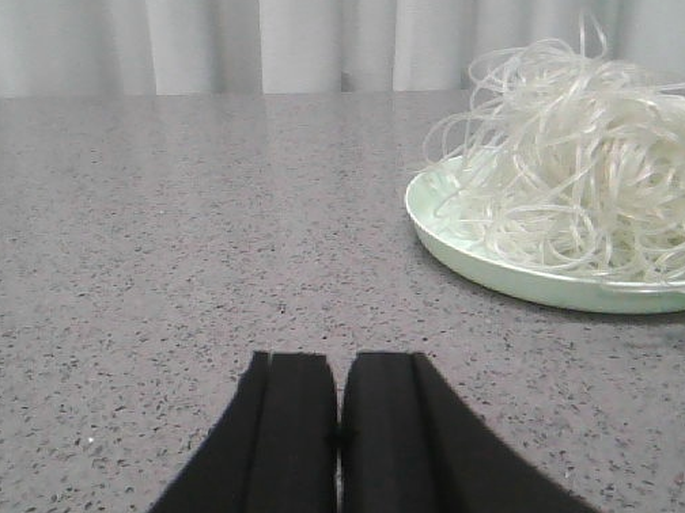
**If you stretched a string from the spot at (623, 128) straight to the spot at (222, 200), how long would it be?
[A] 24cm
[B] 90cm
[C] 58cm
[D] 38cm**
[A] 24cm

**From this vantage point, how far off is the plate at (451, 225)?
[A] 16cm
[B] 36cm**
[B] 36cm

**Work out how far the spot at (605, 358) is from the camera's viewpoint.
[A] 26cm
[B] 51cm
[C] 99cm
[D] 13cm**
[A] 26cm

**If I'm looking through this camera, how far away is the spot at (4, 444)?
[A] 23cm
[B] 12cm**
[A] 23cm

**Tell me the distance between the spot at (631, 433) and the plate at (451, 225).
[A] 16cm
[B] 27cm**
[A] 16cm

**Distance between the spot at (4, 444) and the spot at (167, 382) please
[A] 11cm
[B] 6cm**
[B] 6cm

